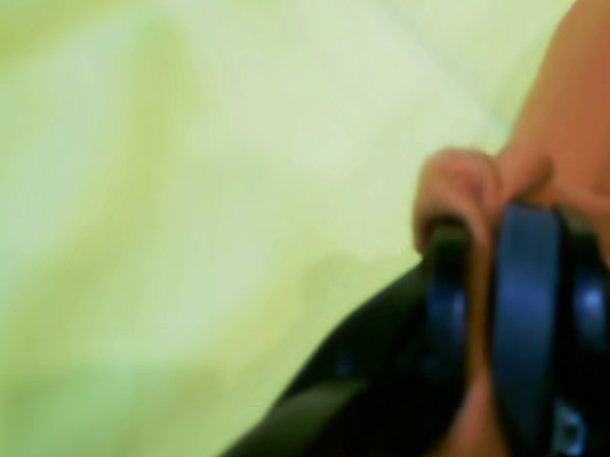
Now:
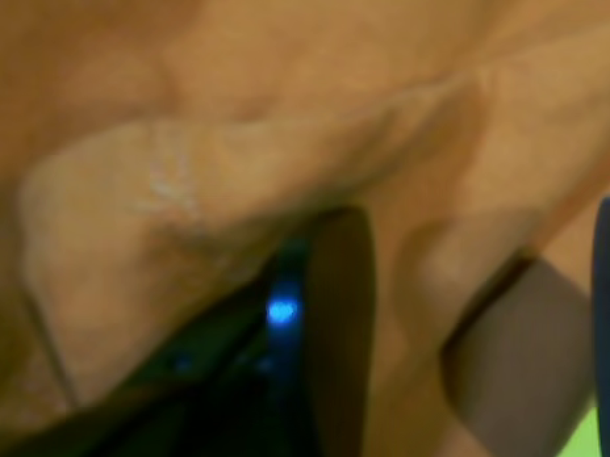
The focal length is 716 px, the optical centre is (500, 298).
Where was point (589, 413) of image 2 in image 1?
out of view
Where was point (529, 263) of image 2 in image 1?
out of view
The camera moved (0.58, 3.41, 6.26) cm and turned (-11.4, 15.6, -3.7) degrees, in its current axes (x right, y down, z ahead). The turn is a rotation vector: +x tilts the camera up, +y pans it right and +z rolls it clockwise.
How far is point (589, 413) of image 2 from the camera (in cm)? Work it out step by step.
Same point in image 1: out of view, so can't triangulate
Depth ≈ 16.5 cm
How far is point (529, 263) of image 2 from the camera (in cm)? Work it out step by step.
Same point in image 1: out of view, so can't triangulate
Depth ≈ 15.0 cm
